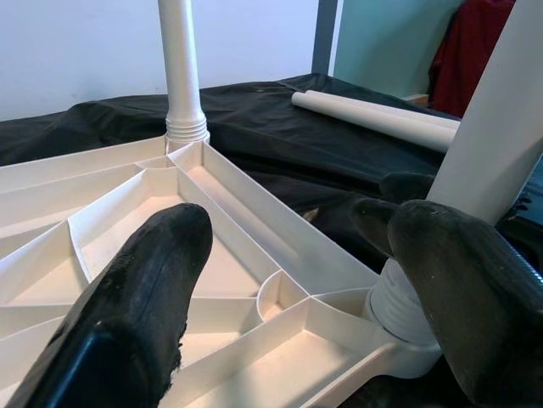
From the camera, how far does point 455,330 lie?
0.072 m

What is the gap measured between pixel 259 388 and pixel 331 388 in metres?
0.039

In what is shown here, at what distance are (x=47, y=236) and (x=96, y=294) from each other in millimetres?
208

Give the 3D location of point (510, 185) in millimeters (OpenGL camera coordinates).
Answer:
(95, 7, -141)

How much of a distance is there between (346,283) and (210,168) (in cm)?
19.3

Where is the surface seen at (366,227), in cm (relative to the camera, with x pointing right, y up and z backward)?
(3.3, -0.9, -12.6)

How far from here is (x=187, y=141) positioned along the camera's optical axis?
0.356 metres

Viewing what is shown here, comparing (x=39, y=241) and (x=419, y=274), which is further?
(x=39, y=241)

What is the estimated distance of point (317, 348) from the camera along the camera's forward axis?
0.637ft

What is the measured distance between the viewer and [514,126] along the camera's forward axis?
5.10 inches

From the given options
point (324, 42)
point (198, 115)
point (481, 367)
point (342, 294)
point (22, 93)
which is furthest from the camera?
point (324, 42)

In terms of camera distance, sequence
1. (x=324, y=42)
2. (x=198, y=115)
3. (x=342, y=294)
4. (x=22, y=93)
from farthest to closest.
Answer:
(x=324, y=42) > (x=22, y=93) > (x=198, y=115) > (x=342, y=294)

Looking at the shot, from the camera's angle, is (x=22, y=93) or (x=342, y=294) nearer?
(x=342, y=294)

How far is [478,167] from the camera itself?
0.460ft

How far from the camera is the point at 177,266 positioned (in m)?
0.075

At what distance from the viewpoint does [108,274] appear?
2.54 inches

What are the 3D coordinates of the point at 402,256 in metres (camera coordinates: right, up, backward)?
(0.034, -0.014, -0.092)

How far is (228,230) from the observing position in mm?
267

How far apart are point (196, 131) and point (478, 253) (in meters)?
0.320

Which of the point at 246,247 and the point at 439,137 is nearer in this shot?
the point at 246,247

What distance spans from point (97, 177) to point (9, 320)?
0.460ft

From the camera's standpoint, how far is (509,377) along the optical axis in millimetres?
61

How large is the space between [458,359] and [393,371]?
0.125 metres
